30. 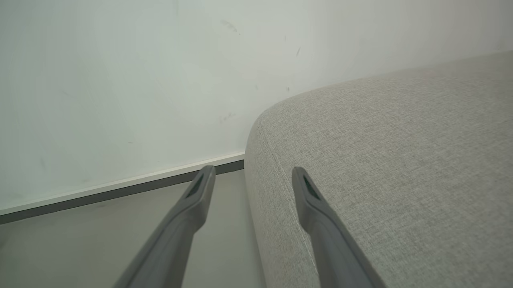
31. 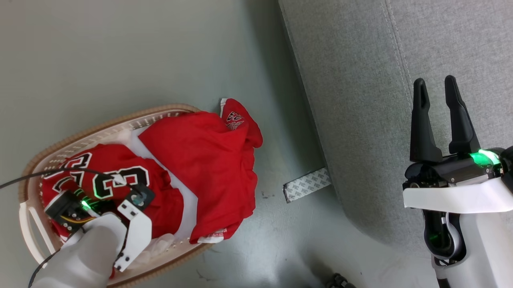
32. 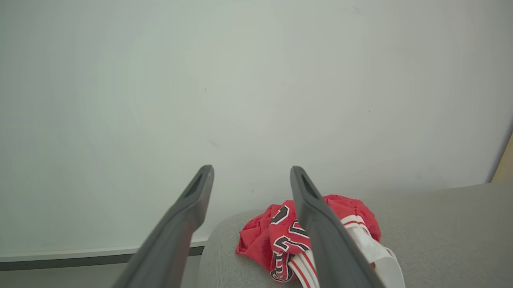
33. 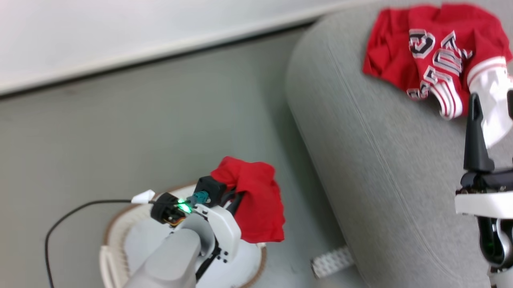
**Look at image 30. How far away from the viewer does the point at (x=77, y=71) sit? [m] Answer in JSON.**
{"result_m": 0.417}

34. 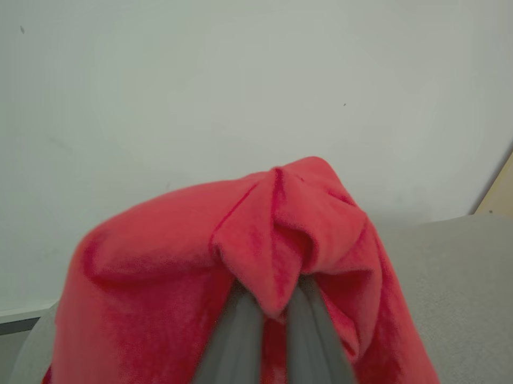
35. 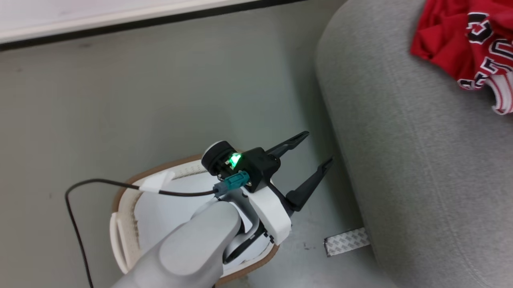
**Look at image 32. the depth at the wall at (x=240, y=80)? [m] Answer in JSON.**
{"result_m": 0.551}

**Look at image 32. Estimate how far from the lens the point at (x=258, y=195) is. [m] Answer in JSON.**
{"result_m": 0.689}

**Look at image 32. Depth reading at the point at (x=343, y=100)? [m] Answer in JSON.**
{"result_m": 0.639}

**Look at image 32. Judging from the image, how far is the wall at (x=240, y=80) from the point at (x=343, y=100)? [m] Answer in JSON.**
{"result_m": 0.348}

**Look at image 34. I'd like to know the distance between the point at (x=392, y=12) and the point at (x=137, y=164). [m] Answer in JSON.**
{"result_m": 0.577}

